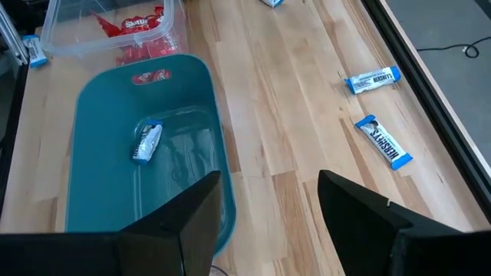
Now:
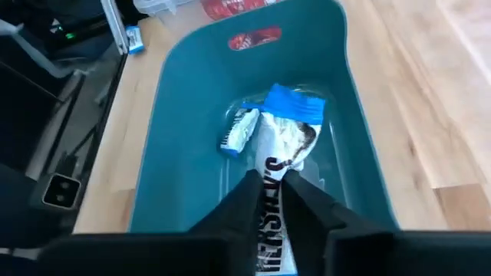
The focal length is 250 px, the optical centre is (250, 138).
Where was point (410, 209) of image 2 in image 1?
[258, 189]
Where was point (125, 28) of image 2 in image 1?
[21, 38]
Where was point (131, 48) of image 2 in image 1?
[32, 61]
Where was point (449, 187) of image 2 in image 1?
[279, 174]
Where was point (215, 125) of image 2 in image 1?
[127, 139]
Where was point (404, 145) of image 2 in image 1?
[258, 149]
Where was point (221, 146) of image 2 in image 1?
[133, 157]
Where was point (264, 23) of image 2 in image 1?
[158, 68]
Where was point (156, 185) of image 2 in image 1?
[82, 196]
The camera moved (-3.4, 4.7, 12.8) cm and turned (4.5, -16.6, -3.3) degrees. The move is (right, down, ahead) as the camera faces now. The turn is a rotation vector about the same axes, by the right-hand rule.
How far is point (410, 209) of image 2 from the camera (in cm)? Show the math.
In image 1: (258, 189)
Lens distortion: small
Without the rotation = (258, 189) rotated by (-4.5, 16.6, 3.3) degrees = (330, 216)
Parallax in x = 330 - 410 = -80 px
Pixels from centre = 330 - 250 = 80 px
Depth = (focal length * move right - pixels from centre * move ahead) / parallax = (250 * (-3.4) - 80 * 12.8) / (-80) = (-850 - 1024) / (-80) = -1874 / (-80) = 23.4 cm
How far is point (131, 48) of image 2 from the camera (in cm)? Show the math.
In image 1: (32, 61)
Lens distortion: small
Without the rotation = (32, 61) rotated by (-4.5, 16.6, 3.3) degrees = (142, 85)
Parallax in y = 85 - 48 = 37 px
Pixels from centre = 85 - 138 = -53 px
Depth = (focal length * move down - pixels from centre * move ahead) / parallax = (250 * 4.7 - (-53) * 12.8) / 37 = (1175 - (-678.4)) / 37 = 1853.4 / 37 = 50.1 cm
